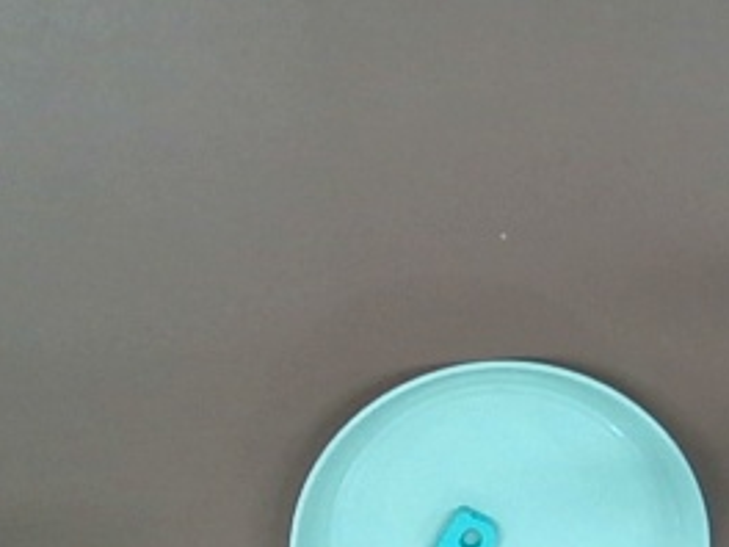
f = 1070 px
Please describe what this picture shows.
The picture shows a light turquoise plate holding a small, brighter blue object with a hole in it, resting on a plain greyish-brown surface.

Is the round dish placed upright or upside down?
The round dish is placed upright.

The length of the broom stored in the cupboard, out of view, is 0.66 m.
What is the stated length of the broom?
0.66 m

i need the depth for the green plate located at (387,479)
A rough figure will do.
20 inches

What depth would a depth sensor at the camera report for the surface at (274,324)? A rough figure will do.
20 inches

